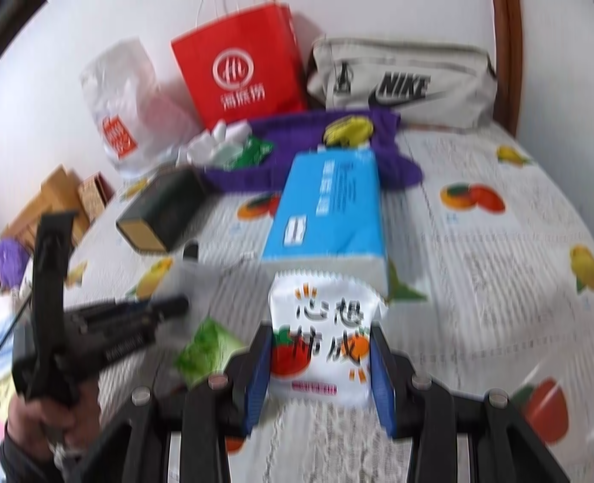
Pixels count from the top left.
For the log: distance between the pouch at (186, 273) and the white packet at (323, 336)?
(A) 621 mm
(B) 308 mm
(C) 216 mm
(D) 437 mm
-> C
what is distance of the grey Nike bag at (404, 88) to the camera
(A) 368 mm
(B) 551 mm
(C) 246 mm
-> A
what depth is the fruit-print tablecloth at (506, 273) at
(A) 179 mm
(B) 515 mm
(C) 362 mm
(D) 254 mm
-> A
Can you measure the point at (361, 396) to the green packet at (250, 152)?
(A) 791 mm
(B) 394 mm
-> B
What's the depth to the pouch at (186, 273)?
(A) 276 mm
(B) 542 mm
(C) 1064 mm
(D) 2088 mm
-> A
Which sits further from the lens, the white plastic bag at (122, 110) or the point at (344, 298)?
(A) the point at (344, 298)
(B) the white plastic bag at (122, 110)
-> B
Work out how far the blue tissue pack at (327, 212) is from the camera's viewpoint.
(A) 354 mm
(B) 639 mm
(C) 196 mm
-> C
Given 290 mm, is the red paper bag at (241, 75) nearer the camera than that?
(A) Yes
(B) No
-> B
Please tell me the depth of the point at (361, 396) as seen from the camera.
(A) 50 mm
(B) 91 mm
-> B
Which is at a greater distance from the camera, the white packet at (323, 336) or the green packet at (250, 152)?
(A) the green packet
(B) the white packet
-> A
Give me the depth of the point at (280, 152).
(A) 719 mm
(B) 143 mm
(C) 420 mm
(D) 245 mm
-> C
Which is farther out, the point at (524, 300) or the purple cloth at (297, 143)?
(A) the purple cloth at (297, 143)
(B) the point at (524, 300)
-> A
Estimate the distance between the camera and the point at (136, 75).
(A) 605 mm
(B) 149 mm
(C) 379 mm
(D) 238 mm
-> C
